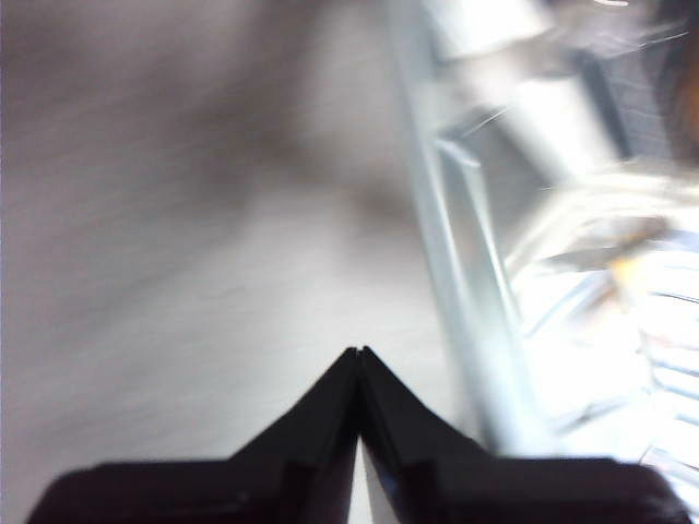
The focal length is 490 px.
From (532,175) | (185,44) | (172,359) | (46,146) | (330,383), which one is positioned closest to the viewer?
(330,383)

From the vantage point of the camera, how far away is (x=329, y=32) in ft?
0.627

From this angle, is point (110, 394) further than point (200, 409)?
No

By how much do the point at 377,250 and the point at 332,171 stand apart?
0.175 ft

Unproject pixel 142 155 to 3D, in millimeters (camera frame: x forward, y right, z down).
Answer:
(147, -63, -32)

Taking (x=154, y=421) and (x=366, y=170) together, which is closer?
(x=154, y=421)

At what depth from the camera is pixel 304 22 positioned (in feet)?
0.594

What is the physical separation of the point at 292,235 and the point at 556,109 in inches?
6.60

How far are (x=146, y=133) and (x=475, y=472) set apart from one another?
0.133 m

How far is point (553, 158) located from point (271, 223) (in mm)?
176

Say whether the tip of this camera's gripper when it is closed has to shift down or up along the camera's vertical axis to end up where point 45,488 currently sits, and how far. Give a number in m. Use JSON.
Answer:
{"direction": "down", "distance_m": 0.037}

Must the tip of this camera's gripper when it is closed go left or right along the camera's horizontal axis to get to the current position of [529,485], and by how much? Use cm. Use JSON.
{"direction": "right", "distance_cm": 1.7}

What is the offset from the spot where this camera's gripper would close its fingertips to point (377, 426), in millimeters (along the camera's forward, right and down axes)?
(-32, 3, 0)

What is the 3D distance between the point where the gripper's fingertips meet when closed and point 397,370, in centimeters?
17.0

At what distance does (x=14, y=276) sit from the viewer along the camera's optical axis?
0.423 ft

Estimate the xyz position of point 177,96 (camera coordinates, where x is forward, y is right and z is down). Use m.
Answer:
(0.151, -0.055, -0.051)

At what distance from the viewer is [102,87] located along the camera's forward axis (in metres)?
0.135

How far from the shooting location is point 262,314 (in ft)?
0.650

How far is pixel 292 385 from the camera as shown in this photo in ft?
0.721

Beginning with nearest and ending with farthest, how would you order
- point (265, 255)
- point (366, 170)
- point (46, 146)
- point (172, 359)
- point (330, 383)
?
point (330, 383) → point (46, 146) → point (172, 359) → point (265, 255) → point (366, 170)

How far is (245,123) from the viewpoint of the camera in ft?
0.563

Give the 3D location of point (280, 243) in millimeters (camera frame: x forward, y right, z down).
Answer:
(197, -31, -8)

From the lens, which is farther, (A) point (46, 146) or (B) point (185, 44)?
(B) point (185, 44)

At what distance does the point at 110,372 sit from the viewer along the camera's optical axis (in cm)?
15.6

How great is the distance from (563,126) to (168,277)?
224mm

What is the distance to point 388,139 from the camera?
23.5cm

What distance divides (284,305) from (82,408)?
8.1 cm
